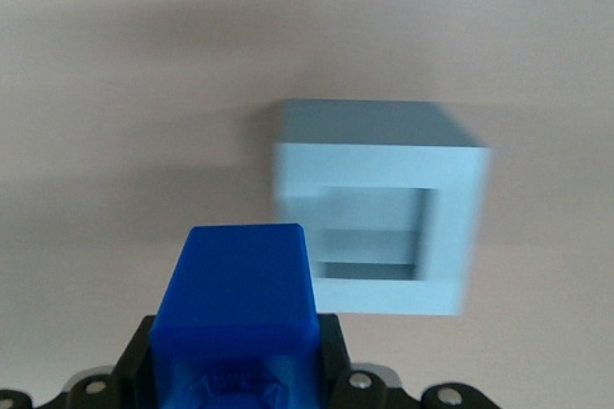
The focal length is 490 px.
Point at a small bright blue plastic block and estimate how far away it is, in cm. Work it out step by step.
Location: (234, 332)
Edge pixels: (151, 343), (318, 343)
Size in pixels = 318 - 151 = 167 px
Actual size ~ 4.4 cm
Distance = focal length * actual size / size in pixels = 490 * 4.4 / 167 = 12.9 cm
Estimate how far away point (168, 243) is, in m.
0.327
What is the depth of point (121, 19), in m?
0.278
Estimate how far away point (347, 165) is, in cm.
21.9
